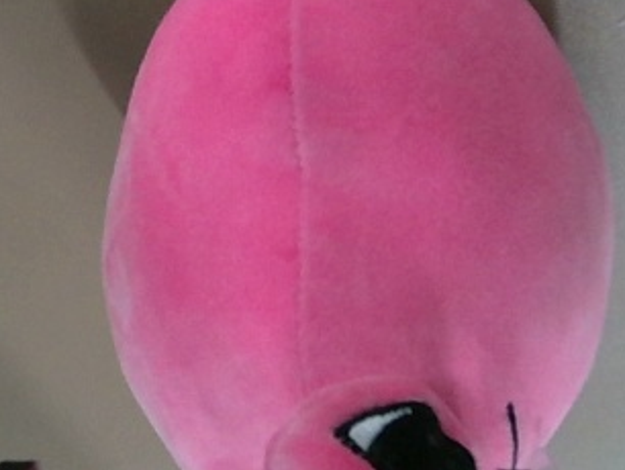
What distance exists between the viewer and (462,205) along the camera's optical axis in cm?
16.0

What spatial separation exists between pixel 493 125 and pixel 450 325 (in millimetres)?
45

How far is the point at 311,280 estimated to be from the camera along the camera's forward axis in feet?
0.50

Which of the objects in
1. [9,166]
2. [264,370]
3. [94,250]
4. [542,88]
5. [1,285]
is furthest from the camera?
[1,285]

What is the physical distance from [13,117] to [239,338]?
0.18 m

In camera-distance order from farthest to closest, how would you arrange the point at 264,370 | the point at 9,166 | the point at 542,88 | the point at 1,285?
the point at 1,285, the point at 9,166, the point at 542,88, the point at 264,370

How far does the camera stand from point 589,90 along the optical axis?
246 millimetres

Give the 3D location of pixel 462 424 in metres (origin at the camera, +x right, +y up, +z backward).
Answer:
(0.029, -0.036, -0.152)

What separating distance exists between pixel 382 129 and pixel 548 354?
0.06 m

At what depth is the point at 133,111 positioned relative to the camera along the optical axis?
0.19 meters

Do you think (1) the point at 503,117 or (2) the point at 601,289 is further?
(2) the point at 601,289

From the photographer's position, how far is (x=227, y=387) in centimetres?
16.1

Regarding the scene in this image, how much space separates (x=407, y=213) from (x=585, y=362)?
71 millimetres

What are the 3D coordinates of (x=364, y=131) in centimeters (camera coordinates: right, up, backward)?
(1.1, 2.1, -16.1)

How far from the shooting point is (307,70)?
0.17 meters

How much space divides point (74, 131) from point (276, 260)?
0.555 feet

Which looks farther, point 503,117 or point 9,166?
point 9,166

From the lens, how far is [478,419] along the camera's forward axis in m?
0.16

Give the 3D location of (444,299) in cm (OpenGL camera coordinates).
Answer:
(2.6, -1.3, -15.5)

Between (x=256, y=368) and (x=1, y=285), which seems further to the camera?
(x=1, y=285)

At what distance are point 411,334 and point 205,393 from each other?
0.149 feet

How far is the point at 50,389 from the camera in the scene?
42.0 centimetres

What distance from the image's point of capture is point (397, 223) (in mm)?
157
